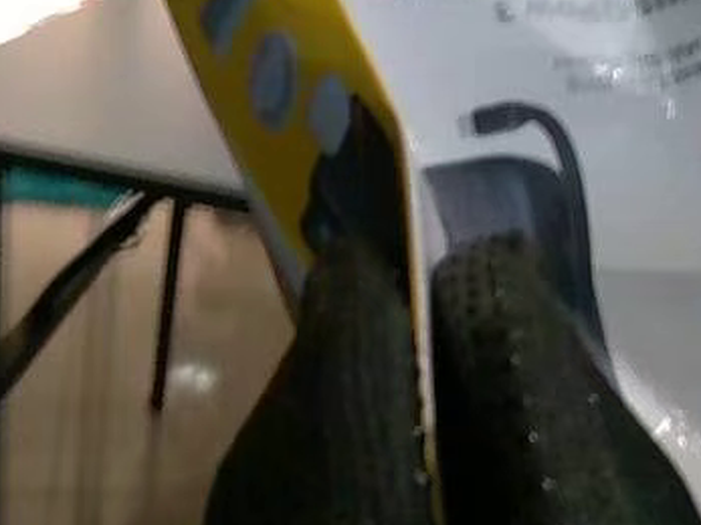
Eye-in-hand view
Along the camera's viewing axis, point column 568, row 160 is 123 millimetres out.
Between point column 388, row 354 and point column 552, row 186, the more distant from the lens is point column 552, row 186.
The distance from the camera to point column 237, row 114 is 119 millimetres.
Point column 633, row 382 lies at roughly 114 millimetres from the camera.
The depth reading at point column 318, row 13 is 104 millimetres.
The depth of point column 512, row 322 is 70 millimetres.
